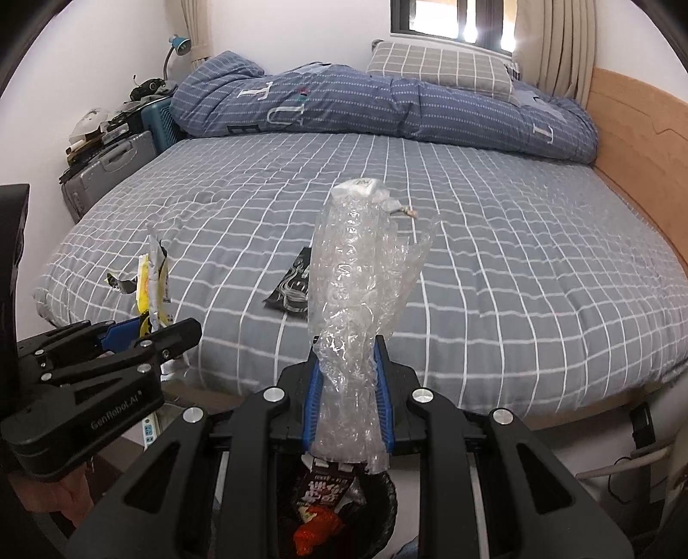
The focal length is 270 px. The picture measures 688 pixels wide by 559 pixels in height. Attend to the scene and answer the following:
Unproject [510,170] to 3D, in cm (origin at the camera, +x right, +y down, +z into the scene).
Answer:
(49.6, -33.8, 66.3)

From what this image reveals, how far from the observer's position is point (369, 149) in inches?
28.12

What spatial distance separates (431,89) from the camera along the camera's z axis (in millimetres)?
709

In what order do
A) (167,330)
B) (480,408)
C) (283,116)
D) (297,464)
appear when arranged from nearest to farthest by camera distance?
(167,330) < (480,408) < (297,464) < (283,116)

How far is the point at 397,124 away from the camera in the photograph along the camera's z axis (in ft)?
2.577

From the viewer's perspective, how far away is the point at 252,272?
32.8 cm

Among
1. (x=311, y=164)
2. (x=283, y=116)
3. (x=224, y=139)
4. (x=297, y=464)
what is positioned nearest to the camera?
(x=297, y=464)

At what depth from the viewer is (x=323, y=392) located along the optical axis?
3.73 inches

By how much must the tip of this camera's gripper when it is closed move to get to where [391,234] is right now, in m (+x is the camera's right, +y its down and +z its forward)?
(0.021, -0.061, 0.007)

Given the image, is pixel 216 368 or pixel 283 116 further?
pixel 283 116

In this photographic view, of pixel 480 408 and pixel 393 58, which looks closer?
pixel 480 408

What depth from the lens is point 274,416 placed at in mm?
70

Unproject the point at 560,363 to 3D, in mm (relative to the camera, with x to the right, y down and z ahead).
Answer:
(251, 100, 232)

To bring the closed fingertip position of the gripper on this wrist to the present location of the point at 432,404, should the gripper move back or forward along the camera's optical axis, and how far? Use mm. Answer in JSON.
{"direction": "back", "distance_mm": 59}

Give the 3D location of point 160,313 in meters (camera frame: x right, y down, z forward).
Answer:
(-0.128, 0.023, 0.144)

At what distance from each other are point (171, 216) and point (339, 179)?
359 millimetres

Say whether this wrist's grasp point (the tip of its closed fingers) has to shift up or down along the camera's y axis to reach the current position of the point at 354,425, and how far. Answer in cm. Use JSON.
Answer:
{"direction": "down", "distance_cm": 1.8}

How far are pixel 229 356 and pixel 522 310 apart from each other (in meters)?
0.349

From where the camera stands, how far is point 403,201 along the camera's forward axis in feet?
1.496

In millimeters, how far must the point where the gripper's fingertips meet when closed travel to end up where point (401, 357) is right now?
131

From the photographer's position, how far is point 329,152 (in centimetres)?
68.9

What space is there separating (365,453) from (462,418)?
1.77 inches

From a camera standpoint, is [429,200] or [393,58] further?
[393,58]

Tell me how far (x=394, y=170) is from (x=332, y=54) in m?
0.965

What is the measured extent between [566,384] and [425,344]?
0.199 m

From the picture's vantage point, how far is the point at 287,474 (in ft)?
1.485

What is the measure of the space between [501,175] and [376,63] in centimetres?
71.6
